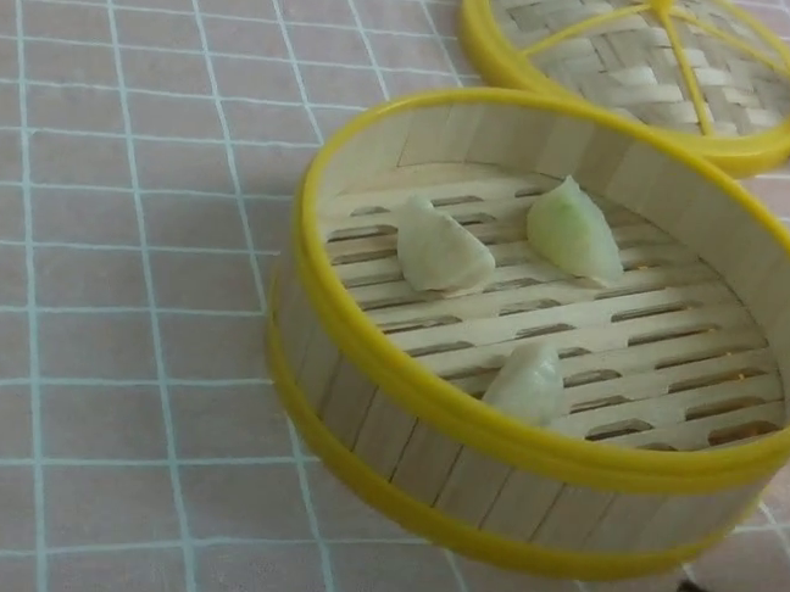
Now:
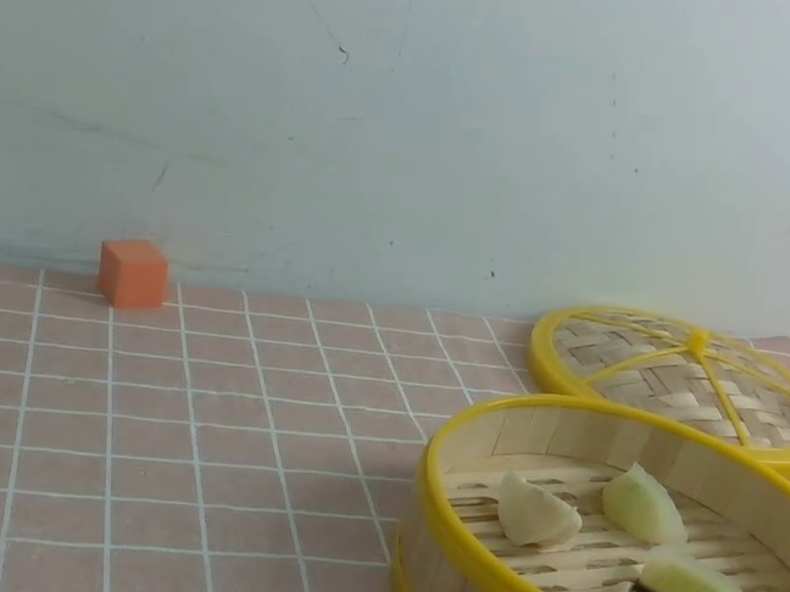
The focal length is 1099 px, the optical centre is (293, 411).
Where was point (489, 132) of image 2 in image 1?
out of view
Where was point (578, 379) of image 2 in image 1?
[516, 51]
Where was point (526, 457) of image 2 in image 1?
[440, 167]
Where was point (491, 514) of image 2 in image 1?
[390, 248]
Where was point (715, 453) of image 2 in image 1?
[667, 158]
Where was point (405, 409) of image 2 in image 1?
[300, 100]
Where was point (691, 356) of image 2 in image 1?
[654, 17]
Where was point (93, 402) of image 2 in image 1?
out of view
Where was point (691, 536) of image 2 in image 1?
[629, 264]
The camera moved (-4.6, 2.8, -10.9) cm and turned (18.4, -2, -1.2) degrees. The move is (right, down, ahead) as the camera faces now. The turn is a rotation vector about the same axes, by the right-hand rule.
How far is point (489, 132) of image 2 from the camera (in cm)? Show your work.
Same point in image 1: out of view, so can't triangulate
Depth ≈ 76.2 cm
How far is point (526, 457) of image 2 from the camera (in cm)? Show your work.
Same point in image 1: (440, 167)
Lens distortion: small
Corrected for the turn = (440, 167) rotated by (-18.4, 2, 1.2) degrees = (478, 527)
Parallax in y = 527 − 457 = 70 px
Pixels from centre = 527 − 411 = 116 px
Depth = (focal length × move down − pixels from centre × move ahead) ÷ parallax = (1099 × 2.8 − 116 × (-10.9)) ÷ 70 = (3077.2 − (-1264.4)) ÷ 70 = 4341.6 ÷ 70 = 62.0 cm
